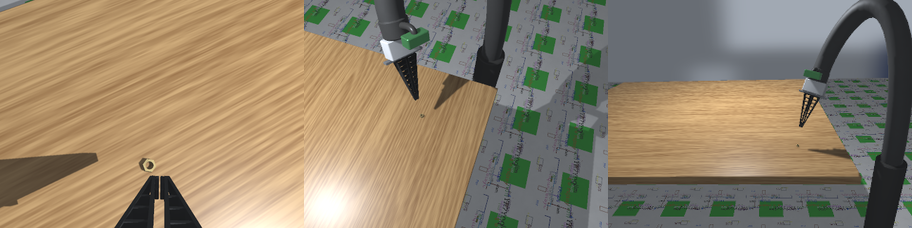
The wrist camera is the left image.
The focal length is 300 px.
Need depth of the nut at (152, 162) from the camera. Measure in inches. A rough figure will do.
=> Approximately 10 inches
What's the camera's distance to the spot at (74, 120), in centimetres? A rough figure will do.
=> Approximately 25 centimetres
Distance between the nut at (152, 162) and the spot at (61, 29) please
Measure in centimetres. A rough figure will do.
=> Approximately 14 centimetres
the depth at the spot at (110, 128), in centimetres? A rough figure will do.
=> Approximately 25 centimetres
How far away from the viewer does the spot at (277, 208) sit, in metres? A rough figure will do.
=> Approximately 0.25 metres
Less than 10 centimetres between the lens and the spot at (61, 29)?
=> Nope
